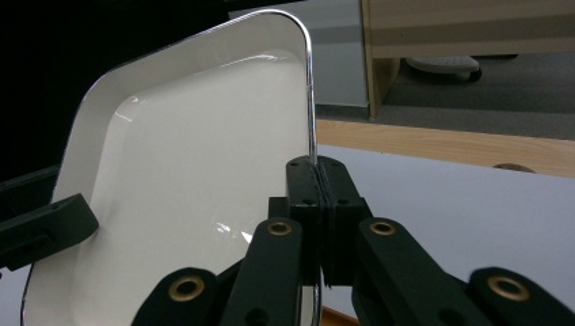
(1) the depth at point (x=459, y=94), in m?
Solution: ~1.521 m
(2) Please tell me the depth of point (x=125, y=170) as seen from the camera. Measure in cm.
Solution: ~21.3 cm
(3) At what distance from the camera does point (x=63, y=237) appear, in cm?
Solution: ~13.3 cm
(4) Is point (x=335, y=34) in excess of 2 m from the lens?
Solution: no
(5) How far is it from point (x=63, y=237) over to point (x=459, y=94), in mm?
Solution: ~1753 mm
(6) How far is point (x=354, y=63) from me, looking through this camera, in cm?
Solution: ~137.7 cm
